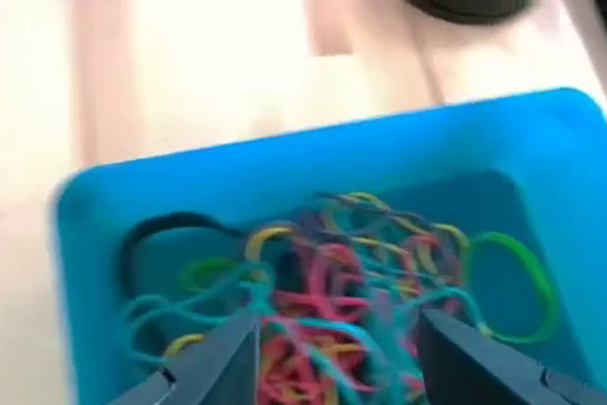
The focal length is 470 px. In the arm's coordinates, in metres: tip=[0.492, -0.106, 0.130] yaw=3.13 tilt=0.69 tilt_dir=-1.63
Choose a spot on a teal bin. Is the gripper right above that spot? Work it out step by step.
Teal bin: pixel (506, 165)
Where the gripper would land: (318, 371)
Error right in the image ≈ 0.117 m
Error up in the image ≈ 0.125 m
Image right, in the arm's axes = (cos(yaw), sin(yaw)) = (cos(3.13), sin(3.13)) = (-1.000, 0.012)
Image up, in the arm's axes = (-sin(yaw), cos(yaw)) = (-0.012, -1.000)
Move = error right * image right + error up * image up = 0.117 * (-1.000, 0.012) + 0.125 * (-0.012, -1.000) = (-0.119, -0.124) m
Goal = tip + move = (0.492, -0.106) + (-0.119, -0.124) = (0.373, -0.230) m
Distance to move = sqrt((-0.119)^2 + (-0.124)^2) = 0.172 m
Lined up (within 0.02 m)? 0.172 >= 0.02, so no
